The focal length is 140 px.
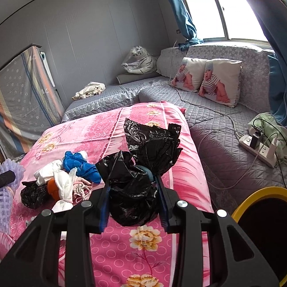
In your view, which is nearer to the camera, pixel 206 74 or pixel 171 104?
pixel 171 104

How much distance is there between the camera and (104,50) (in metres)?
1.888

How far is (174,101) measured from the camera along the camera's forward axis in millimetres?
964

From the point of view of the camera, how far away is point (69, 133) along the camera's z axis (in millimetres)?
550

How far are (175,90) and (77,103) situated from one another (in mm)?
1243

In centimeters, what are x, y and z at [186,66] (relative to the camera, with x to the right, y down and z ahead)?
(44.5, -78.3, 117.8)

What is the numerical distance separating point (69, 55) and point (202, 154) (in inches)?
98.15

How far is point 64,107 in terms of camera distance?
186.9 centimetres

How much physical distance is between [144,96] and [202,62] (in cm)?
67.5

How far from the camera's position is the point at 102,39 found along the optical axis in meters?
1.765

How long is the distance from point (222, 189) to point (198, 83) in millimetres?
988

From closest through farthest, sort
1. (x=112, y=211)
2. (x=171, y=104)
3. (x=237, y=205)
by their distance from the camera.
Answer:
(x=112, y=211)
(x=237, y=205)
(x=171, y=104)

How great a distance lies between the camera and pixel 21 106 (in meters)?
1.449

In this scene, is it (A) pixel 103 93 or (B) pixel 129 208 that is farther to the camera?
(A) pixel 103 93

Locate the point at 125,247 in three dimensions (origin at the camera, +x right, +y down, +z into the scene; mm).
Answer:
(-24, 158, 160)

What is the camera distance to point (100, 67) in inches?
80.21

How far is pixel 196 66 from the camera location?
1077mm
